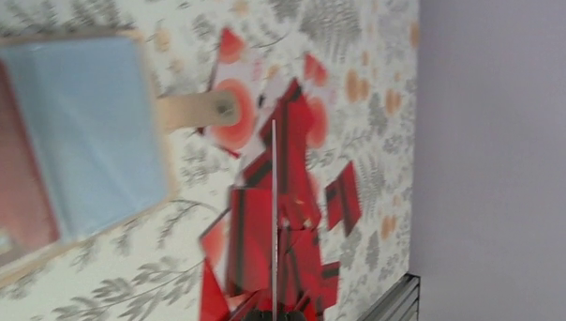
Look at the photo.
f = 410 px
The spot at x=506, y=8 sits 73.7 centimeters from the camera.
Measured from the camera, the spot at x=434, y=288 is 82.5 centimeters away.
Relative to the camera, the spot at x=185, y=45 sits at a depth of 27.1 centimeters.
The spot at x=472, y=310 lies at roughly 78.8 centimeters from the camera.
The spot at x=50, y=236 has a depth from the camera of 18.8 centimeters.
